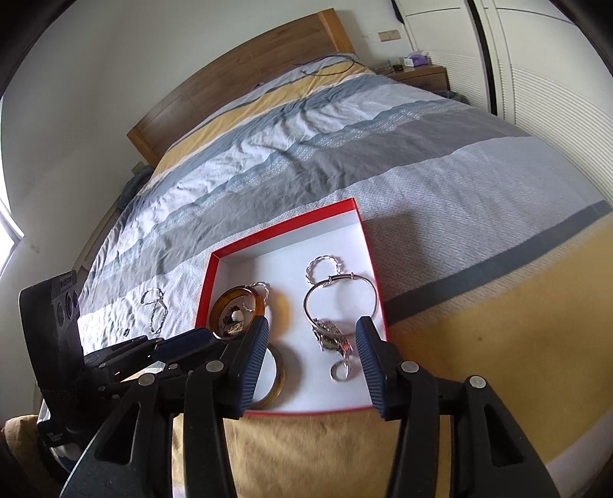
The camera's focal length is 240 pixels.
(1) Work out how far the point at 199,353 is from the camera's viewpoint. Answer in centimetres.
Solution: 14.8 centimetres.
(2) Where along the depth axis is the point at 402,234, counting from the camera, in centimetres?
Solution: 23.8 centimetres.
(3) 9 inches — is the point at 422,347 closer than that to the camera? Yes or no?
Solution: Yes.
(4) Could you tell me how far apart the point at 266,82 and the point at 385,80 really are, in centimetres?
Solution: 97.7 centimetres.
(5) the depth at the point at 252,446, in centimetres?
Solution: 16.7 centimetres.
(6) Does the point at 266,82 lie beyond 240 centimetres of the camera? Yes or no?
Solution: No.
